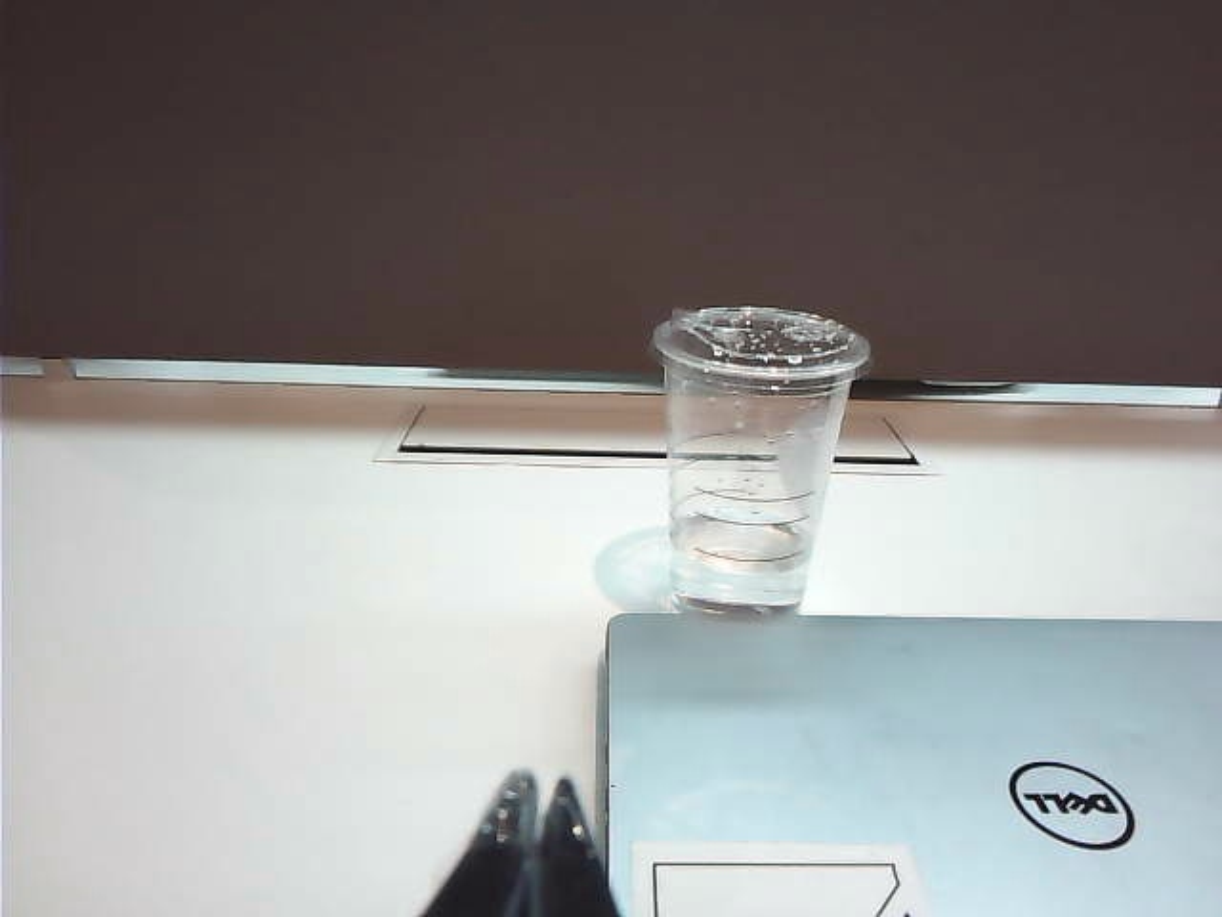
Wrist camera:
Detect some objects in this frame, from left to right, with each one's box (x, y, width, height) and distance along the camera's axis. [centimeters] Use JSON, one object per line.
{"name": "silver Dell laptop", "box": [603, 615, 619, 302], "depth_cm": 31.8}
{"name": "clear plastic cup", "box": [653, 306, 218, 307], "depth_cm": 35.6}

